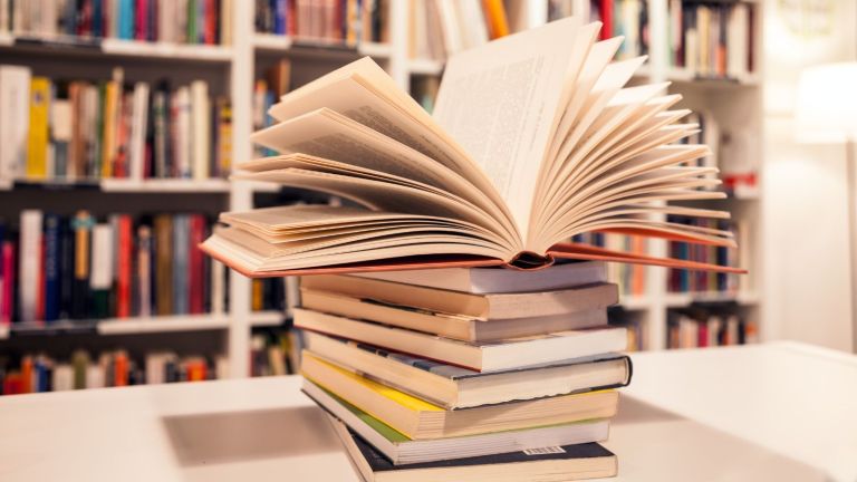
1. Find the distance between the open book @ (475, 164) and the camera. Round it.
roughly 25 in
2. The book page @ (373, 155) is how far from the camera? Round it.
roughly 26 in
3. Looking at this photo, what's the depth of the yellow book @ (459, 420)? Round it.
roughly 25 in
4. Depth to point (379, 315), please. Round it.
roughly 27 in
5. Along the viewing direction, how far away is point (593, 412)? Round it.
roughly 26 in
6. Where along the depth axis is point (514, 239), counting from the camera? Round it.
roughly 25 in
